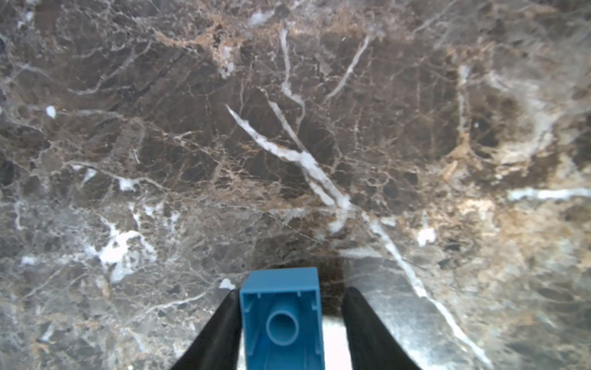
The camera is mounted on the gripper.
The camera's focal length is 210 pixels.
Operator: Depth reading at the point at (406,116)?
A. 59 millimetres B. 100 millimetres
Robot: B. 100 millimetres
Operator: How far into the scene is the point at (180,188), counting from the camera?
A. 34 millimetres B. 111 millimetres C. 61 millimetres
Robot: B. 111 millimetres
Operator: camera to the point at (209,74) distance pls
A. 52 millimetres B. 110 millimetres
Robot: B. 110 millimetres
